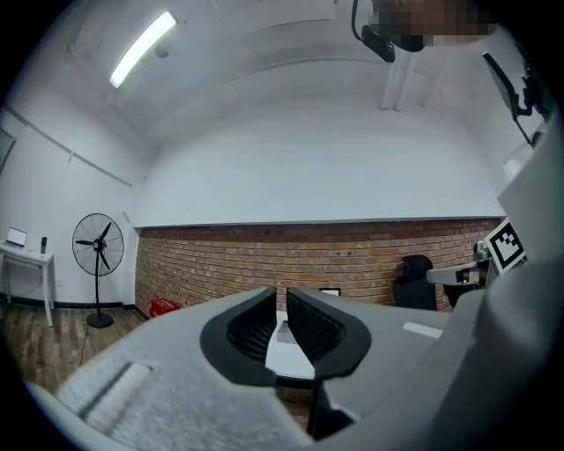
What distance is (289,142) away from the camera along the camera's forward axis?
1164 millimetres

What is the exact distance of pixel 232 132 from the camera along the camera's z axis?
1.428m

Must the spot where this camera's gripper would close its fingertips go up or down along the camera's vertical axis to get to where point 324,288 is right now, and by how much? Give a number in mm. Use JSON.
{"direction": "down", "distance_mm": 428}

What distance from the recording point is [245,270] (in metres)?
1.073

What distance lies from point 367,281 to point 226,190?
141.5 centimetres

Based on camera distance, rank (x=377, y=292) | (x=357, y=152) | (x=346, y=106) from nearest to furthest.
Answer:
(x=377, y=292) → (x=357, y=152) → (x=346, y=106)

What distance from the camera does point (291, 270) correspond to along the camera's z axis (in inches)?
39.03

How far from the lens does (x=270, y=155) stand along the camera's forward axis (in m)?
1.168

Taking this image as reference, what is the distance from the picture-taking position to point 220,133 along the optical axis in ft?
4.890

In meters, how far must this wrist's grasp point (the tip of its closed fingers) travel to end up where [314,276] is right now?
0.931

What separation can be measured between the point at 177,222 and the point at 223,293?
0.906 metres

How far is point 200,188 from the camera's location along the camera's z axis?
1270 mm

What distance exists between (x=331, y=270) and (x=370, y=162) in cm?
94.2

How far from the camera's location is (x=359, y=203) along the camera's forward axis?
0.872 meters

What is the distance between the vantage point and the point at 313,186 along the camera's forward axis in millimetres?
987

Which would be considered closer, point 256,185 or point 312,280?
point 312,280

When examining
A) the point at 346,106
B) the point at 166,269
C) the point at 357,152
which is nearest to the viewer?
the point at 357,152

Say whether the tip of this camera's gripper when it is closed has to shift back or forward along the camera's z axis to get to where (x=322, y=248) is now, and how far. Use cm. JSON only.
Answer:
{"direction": "forward", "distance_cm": 87.7}

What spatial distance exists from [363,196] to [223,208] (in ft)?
3.770

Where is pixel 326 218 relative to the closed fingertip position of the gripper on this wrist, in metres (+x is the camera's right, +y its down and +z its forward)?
(0.304, -0.084, 0.789)

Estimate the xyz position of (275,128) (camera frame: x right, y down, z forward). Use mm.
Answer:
(-70, -1044, 1270)

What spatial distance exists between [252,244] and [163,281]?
53.60 inches

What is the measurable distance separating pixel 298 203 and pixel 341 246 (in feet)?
1.518

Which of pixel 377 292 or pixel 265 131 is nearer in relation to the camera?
pixel 377 292

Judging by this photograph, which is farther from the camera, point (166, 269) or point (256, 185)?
point (166, 269)

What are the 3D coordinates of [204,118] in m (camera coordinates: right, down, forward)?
(-1.243, -1.701, 1.635)

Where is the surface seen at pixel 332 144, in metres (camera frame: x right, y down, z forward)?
(0.460, -0.710, 1.055)
